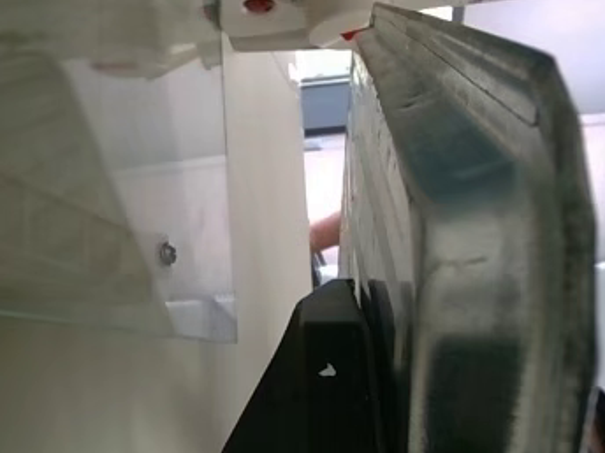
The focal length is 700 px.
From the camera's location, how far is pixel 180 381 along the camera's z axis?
0.277m

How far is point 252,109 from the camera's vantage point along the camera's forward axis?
1.583 feet

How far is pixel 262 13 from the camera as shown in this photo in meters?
0.302

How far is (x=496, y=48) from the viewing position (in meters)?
0.064

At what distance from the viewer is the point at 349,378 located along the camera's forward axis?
6.9 centimetres
